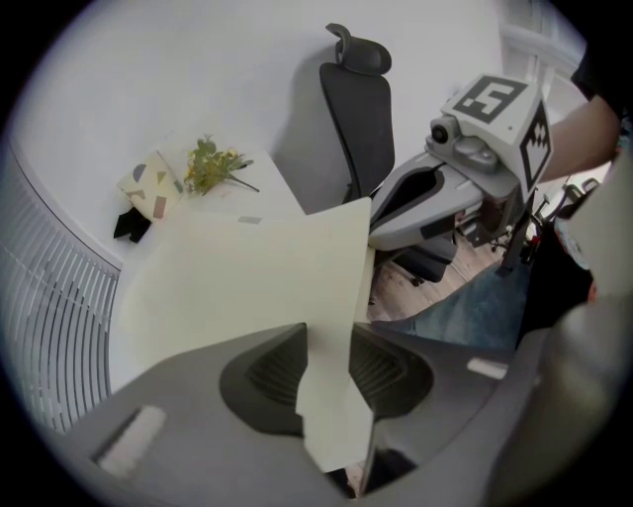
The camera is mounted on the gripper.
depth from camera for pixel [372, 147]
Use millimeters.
~482 mm.
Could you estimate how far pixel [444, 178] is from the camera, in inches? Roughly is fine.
~4 in.
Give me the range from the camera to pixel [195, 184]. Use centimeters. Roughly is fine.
~36 cm.
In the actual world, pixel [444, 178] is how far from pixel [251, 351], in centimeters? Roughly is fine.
~18 cm.
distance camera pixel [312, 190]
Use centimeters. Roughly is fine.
~73 cm.
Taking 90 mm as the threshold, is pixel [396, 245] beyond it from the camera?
Yes.
